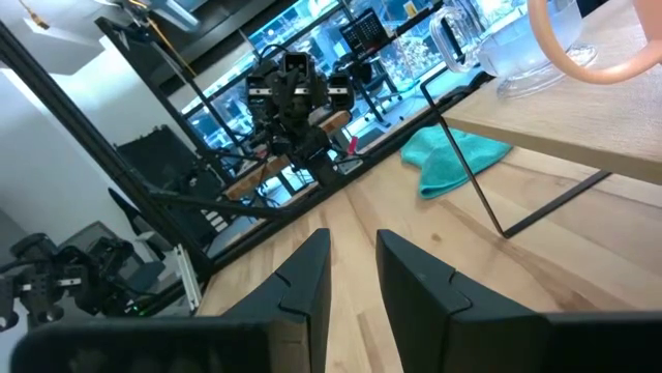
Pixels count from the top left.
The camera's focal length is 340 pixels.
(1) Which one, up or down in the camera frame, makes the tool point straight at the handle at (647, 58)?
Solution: Go up.
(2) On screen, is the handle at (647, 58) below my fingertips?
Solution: No.
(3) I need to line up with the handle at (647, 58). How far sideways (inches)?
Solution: It comes to 4.5 inches to the right.
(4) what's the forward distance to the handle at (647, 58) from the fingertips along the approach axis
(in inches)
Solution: The handle at (647, 58) is 1.8 inches ahead.
